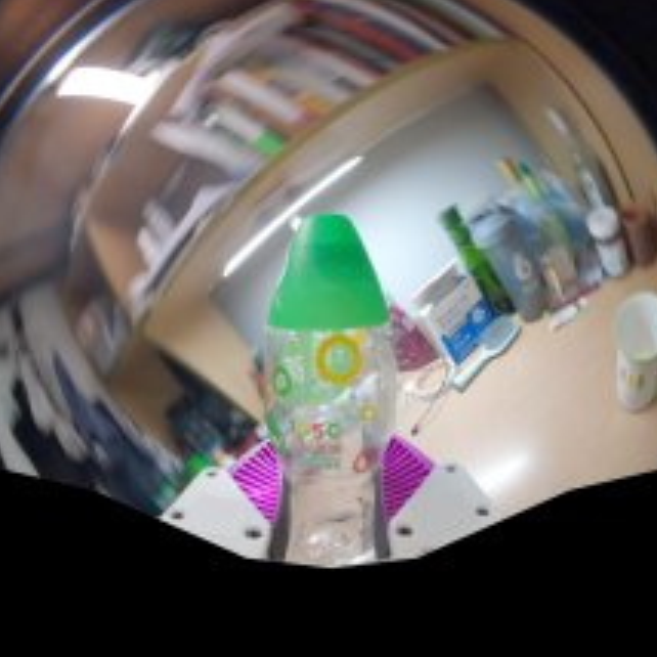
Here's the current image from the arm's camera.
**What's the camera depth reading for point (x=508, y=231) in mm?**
336 millimetres.

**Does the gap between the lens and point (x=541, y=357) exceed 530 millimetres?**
No.

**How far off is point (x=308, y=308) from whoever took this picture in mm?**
92 millimetres.

